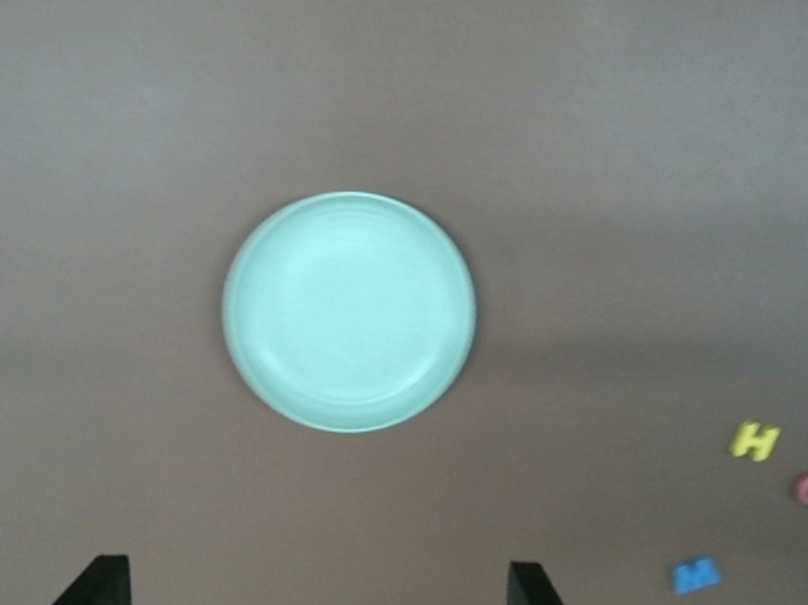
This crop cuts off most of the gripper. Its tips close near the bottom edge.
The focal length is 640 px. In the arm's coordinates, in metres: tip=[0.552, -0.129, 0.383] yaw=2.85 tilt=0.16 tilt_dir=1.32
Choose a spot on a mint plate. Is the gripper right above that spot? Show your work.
Mint plate: pixel (347, 309)
Going straight down, the gripper lands at: (344, 313)
Offset right in the image ≈ 0.003 m
Offset up in the image ≈ 0.003 m
Image right, in the arm's axes = (cos(yaw), sin(yaw)) = (cos(2.85), sin(2.85)) = (-0.958, 0.287)
Image up, in the arm's axes = (-sin(yaw), cos(yaw)) = (-0.287, -0.958)
Move = offset right × image right + offset up × image up = 0.003 × (-0.958, 0.287) + 0.003 × (-0.287, -0.958) = (-0.004, -0.002) m
Target = tip + move = (0.552, -0.129) + (-0.004, -0.002) = (0.548, -0.131) m
Distance to move = √((-0.004)² + (-0.002)²) = 0.004 m
Lined up (within 0.02 m)? 0.004 < 0.02, so yes
